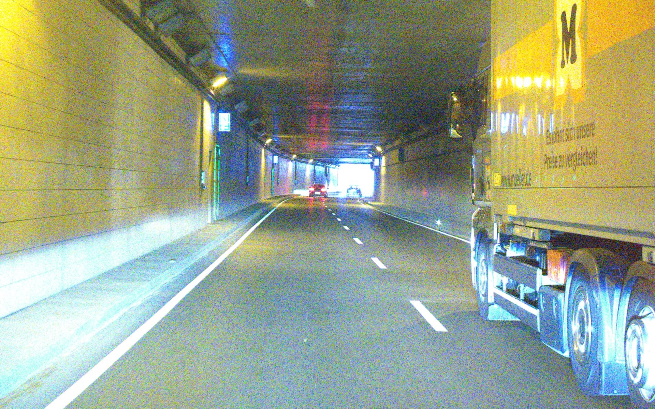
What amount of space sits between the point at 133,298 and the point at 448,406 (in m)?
6.46

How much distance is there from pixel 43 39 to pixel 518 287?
5.56 metres

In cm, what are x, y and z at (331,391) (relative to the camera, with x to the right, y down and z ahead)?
(4, 143, 881)

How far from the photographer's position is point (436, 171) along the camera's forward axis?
58.5 m

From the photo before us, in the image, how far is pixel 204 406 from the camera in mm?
8098

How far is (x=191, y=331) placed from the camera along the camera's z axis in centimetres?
1232

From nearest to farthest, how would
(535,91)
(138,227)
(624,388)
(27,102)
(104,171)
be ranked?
(624,388)
(535,91)
(27,102)
(104,171)
(138,227)

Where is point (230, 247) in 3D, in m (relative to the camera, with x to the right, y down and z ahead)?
(-2.16, 1.07, 26.74)

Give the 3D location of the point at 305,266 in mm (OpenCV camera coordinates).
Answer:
(-361, 1192, 21110)

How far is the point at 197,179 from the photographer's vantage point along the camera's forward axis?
27.7 m

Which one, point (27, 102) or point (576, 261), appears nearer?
point (576, 261)

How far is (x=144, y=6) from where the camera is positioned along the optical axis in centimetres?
1897

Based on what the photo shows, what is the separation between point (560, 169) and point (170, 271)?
9.35 metres

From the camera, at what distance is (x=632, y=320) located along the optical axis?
7871 mm

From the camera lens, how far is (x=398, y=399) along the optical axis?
329 inches

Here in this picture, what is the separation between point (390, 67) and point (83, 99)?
17.8 metres

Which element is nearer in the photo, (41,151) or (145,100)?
(41,151)

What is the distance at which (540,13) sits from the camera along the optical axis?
407 inches

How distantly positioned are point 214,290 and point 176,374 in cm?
712

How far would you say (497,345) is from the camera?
37.2ft

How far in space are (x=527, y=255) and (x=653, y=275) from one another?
15.2 feet

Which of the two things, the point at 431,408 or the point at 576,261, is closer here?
the point at 431,408

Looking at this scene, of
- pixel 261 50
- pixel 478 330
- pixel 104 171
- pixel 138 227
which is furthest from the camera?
pixel 261 50
